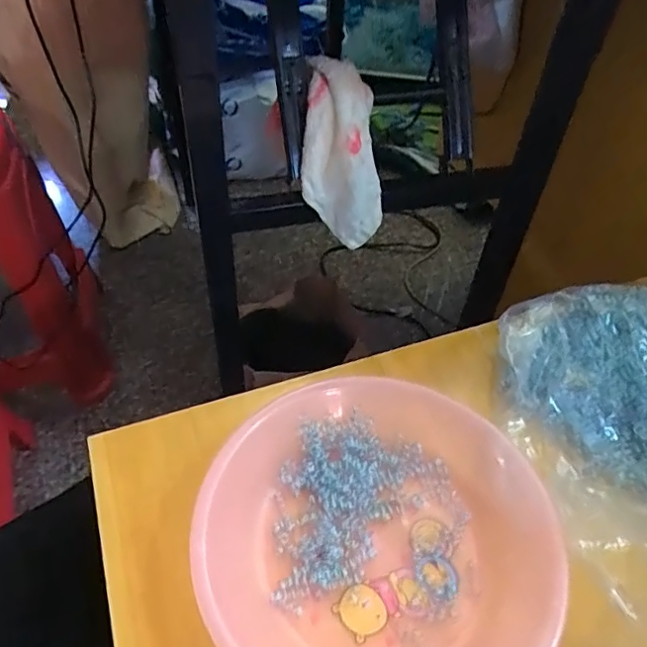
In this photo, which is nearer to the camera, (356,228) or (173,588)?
(173,588)

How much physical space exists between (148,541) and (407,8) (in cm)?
192.6

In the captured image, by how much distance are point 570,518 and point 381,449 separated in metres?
0.122

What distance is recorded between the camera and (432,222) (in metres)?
1.414

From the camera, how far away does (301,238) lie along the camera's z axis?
1374 millimetres

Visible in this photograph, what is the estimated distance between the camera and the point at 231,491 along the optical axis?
0.317 m

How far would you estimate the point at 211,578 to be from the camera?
0.923 ft

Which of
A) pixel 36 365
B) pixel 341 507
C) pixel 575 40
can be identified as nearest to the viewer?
pixel 341 507

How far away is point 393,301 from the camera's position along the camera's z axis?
1217mm

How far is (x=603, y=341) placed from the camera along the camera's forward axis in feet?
1.255

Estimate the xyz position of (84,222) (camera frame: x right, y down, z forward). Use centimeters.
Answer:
(-54.5, -23.1, 127.3)

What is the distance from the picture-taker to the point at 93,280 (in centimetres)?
115.1

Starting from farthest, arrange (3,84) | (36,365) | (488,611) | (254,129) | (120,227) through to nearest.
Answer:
1. (254,129)
2. (120,227)
3. (3,84)
4. (36,365)
5. (488,611)

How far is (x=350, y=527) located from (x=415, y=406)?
0.087 m

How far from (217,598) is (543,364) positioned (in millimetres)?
241

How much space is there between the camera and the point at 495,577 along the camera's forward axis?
31.0 centimetres

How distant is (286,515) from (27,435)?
72.7 centimetres

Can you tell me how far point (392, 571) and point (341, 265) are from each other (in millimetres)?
1126

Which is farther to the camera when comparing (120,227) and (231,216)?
(120,227)

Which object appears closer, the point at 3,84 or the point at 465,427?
the point at 465,427

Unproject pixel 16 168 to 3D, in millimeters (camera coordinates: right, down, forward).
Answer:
(-417, -210, 757)

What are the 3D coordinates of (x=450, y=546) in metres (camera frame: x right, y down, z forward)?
(0.073, 0.129, 0.322)

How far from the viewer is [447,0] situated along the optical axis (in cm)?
57.0
